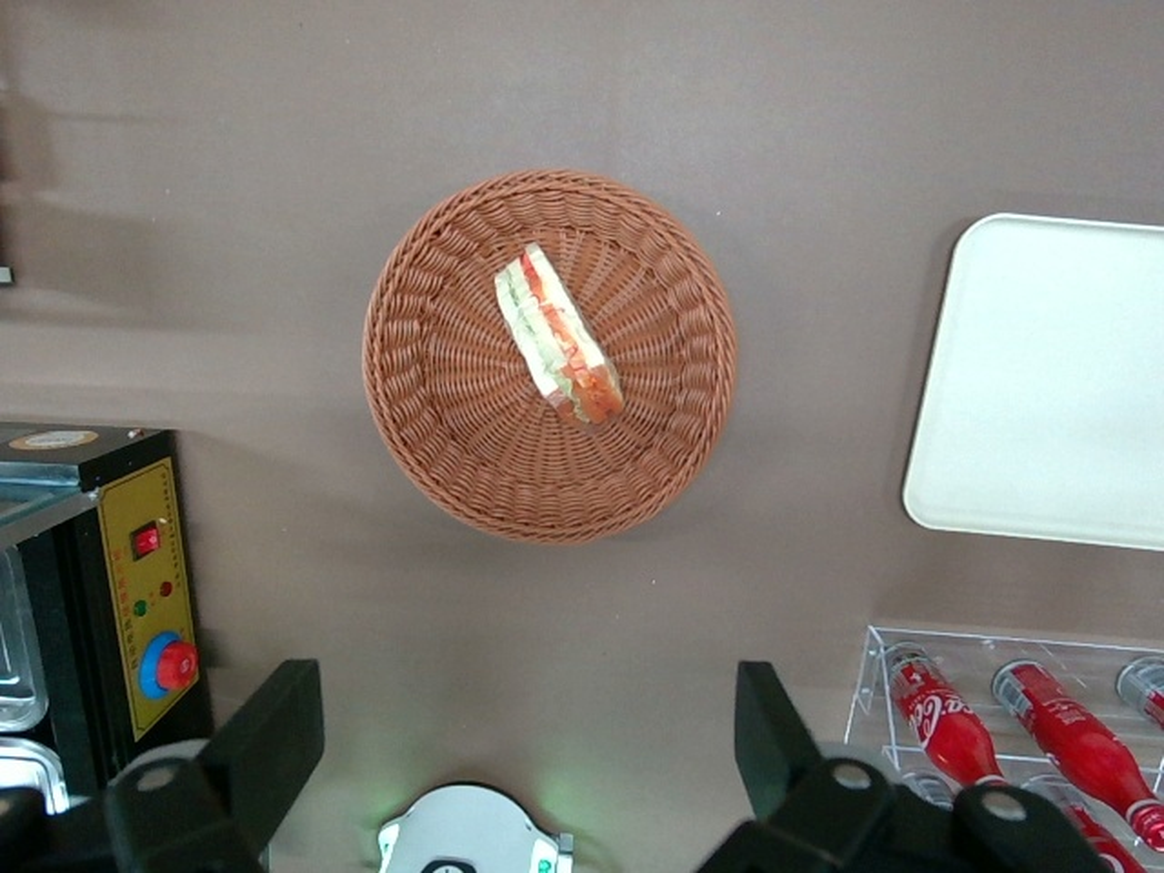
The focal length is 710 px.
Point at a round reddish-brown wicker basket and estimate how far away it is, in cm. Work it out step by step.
Position in the image: (439, 437)
Opposite edges: (362, 357), (735, 357)
Span in the image = 735 - 362 = 373 px
Real span ~ 29.3 cm
Distance from the camera = focal length * real span / span in the image = 710 * 29.3 / 373 = 55.8 cm
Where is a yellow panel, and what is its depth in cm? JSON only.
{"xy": [135, 593], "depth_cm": 59.6}
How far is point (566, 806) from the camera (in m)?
0.729
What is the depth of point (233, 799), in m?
0.112
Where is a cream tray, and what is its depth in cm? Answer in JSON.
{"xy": [1057, 382], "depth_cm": 58.7}
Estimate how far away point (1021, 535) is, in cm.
62.1
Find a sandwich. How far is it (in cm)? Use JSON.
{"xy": [559, 335], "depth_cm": 50.2}
